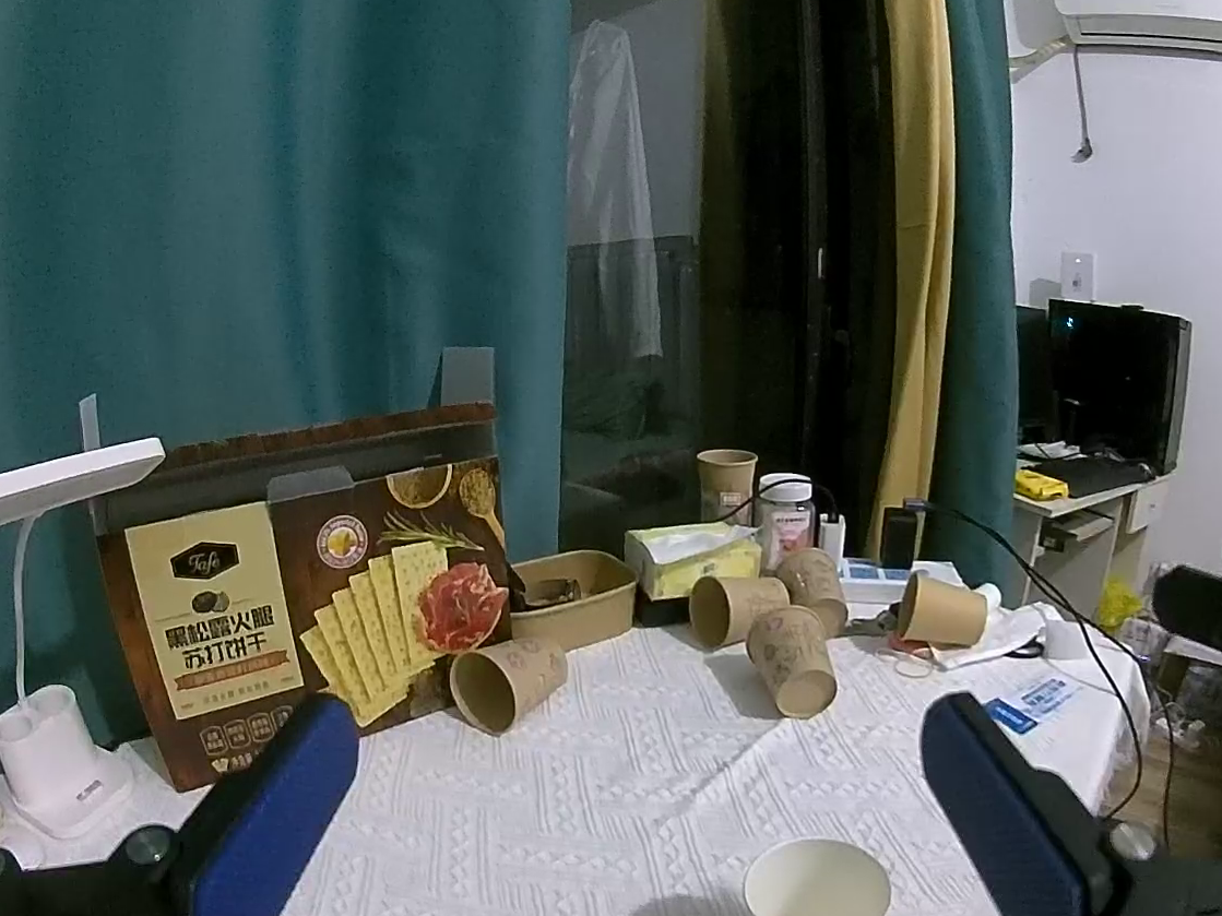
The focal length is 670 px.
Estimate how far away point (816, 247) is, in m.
1.22
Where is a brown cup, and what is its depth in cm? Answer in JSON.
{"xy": [501, 682], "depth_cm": 54.9}
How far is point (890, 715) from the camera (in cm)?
53.4
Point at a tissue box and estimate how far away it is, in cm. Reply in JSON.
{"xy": [732, 554], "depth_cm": 69.9}
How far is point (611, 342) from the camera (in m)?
1.56
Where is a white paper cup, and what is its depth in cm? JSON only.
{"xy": [817, 899], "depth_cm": 27.2}
